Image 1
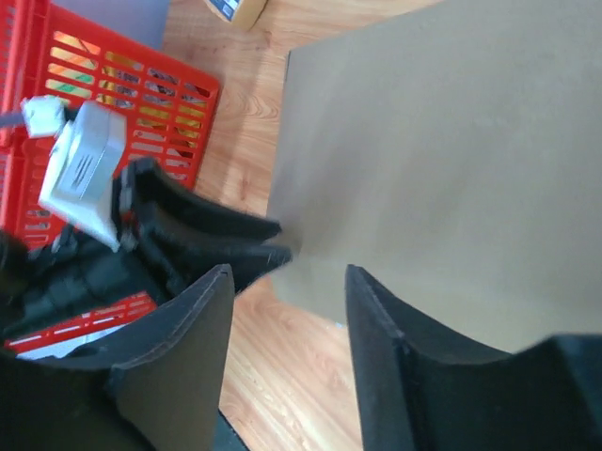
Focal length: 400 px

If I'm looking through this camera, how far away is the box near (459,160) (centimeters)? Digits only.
24.9
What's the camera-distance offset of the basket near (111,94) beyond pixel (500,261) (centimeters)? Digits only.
20.3
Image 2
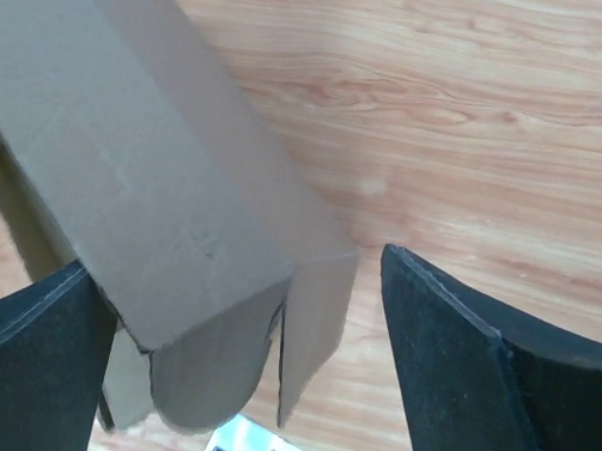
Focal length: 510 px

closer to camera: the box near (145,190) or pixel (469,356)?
pixel (469,356)
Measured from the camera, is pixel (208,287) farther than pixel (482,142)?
no
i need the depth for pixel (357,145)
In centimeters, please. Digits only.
40.8
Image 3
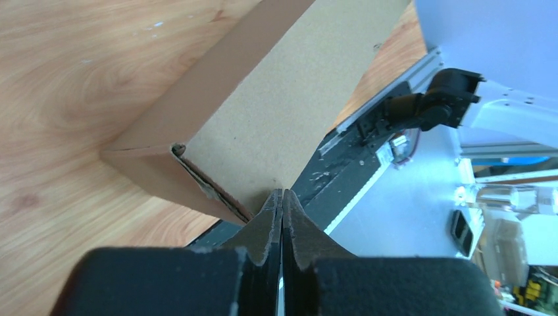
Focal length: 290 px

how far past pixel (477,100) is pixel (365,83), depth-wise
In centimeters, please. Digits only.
9.8
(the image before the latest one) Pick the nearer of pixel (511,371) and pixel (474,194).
pixel (511,371)
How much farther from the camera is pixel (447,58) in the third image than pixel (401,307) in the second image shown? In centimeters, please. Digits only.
59.0
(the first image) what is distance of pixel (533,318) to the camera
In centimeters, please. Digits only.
21.9
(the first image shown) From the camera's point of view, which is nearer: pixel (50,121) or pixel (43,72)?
pixel (50,121)
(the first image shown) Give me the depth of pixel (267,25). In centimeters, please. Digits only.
47.6
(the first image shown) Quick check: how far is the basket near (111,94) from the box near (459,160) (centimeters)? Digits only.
37.2
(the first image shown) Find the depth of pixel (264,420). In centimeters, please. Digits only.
46.4
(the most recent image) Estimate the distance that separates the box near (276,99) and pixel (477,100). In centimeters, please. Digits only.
39.0
